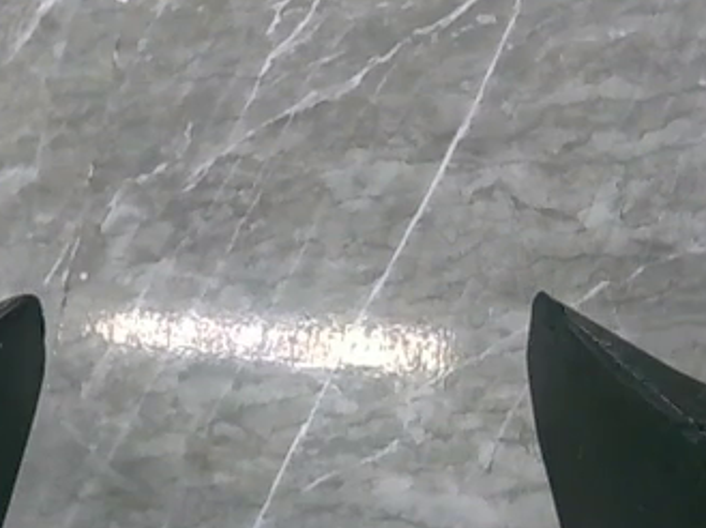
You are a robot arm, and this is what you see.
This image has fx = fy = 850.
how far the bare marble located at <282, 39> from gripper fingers around 0.295 metres
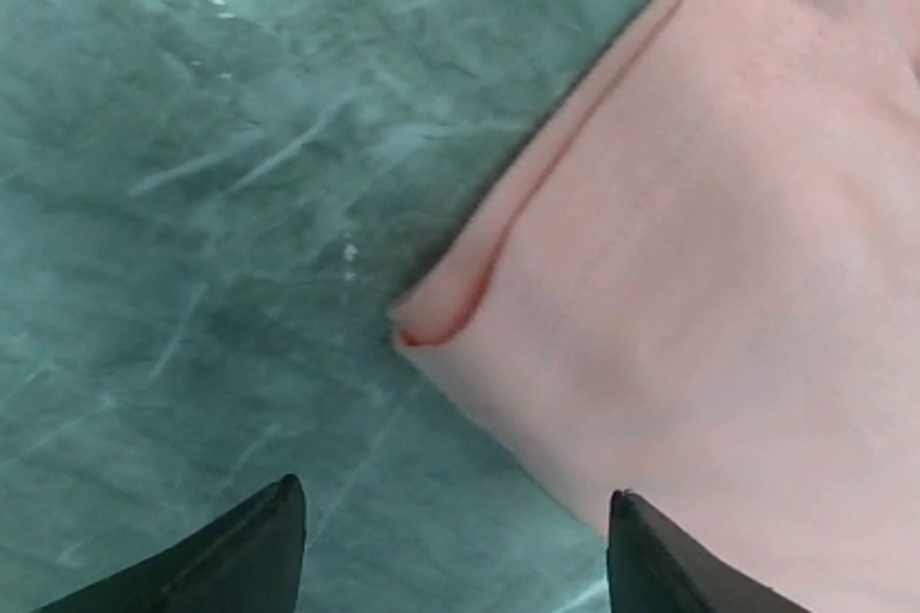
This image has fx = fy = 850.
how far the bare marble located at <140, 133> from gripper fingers around 0.082 metres
